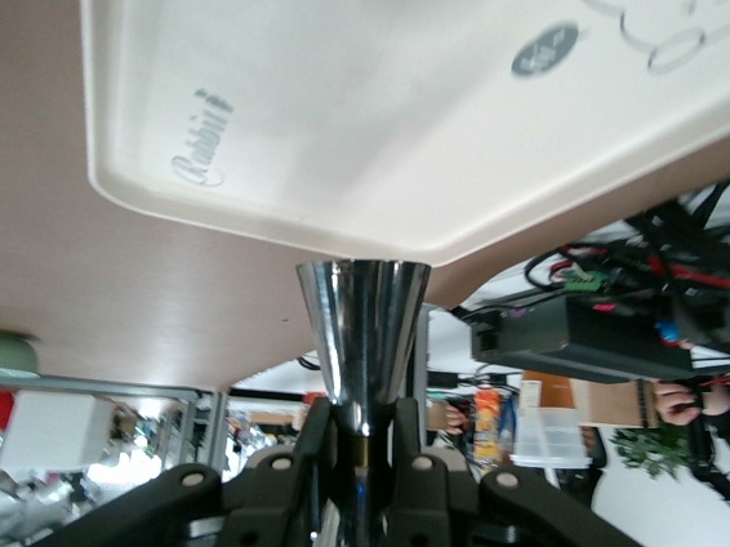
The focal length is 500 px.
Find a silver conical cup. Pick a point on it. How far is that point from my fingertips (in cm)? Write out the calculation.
Where the fingertips would meet: at (363, 446), depth ≈ 16.4 cm
Silver conical cup: at (363, 303), depth ≈ 13.3 cm
Forward = object depth - fingertip depth = 13.3 - 16.4 = -3.1 cm
Right of the fingertips ≈ 0.2 cm
Down from the fingertips ≈ -5.0 cm
Distance = sqrt(forward^2 + right^2 + down^2) = sqrt((-3.1)^2 + 0.2^2 + (-5.0)^2) = 5.9 cm
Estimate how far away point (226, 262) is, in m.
0.405
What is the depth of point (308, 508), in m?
0.121
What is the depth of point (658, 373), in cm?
53.4
